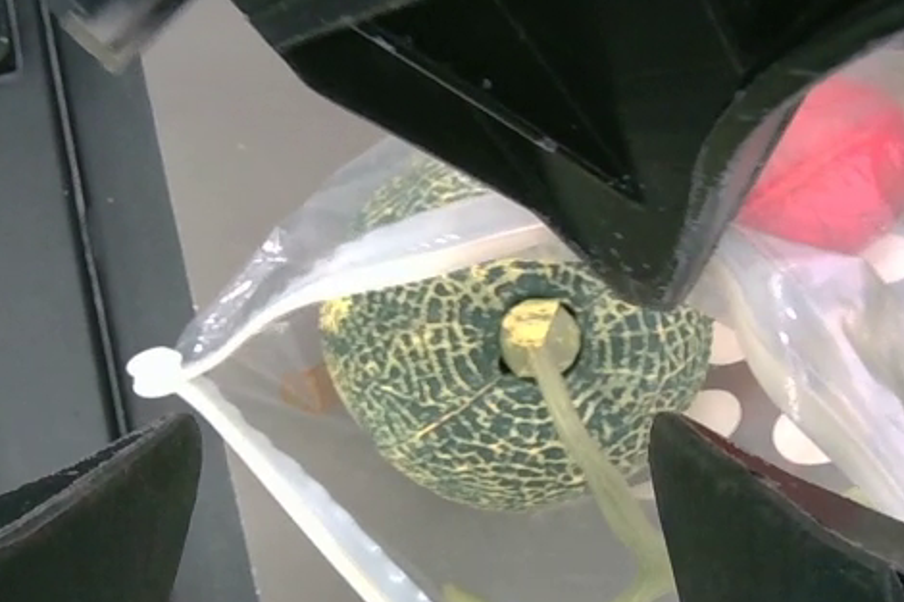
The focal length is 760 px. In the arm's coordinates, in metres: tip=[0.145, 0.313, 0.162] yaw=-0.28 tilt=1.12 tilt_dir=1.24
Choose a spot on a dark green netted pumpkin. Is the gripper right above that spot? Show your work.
Dark green netted pumpkin: at (424, 377)
Going straight down, the gripper lands at: (398, 448)
Error right in the image: about 0.005 m
Error up in the image: about 0.018 m
Image right, in the arm's axes = (cos(yaw), sin(yaw)) = (cos(-0.28), sin(-0.28)) = (0.961, -0.276)
Image up, in the arm's axes = (-sin(yaw), cos(yaw)) = (0.276, 0.961)
Move = error right * image right + error up * image up = 0.005 * (0.961, -0.276) + 0.018 * (0.276, 0.961) = (0.010, 0.016) m
Target = tip + move = (0.145, 0.313) + (0.010, 0.016) = (0.155, 0.329) m
Length of the move = sqrt(0.010^2 + 0.016^2) = 0.019 m
Lined up (within 0.02 m)? 0.019 < 0.02, so yes
